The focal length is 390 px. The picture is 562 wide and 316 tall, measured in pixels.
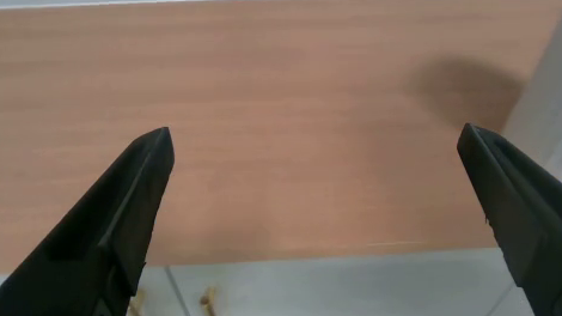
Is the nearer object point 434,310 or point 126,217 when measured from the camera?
point 126,217

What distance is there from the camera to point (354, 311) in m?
0.47

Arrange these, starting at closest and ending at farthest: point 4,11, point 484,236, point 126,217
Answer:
1. point 126,217
2. point 484,236
3. point 4,11

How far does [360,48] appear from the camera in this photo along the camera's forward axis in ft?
2.05

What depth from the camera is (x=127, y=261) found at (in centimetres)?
9.0

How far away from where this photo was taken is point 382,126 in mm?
479

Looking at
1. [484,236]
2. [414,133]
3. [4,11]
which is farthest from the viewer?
[4,11]

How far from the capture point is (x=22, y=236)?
0.37 metres

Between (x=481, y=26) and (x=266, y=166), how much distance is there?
0.52 m

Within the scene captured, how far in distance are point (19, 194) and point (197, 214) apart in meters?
0.19

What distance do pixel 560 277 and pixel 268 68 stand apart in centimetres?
53.3

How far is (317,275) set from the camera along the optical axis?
15.48 inches

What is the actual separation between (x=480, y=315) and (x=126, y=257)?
57.7cm

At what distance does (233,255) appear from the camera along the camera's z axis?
1.140 feet

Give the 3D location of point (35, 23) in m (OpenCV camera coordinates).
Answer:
(-0.446, -0.244, 0.704)

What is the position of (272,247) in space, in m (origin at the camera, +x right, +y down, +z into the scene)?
(-0.008, 0.081, 0.354)

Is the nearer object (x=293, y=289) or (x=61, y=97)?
(x=293, y=289)

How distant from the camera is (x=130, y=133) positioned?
1.553 feet

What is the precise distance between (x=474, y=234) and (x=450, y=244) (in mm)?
29

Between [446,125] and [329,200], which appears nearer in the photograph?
[329,200]

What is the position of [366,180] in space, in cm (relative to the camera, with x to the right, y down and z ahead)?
(9.1, 2.3, 41.2)

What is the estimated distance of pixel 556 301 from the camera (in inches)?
3.16

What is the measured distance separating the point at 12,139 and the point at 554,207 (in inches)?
21.40
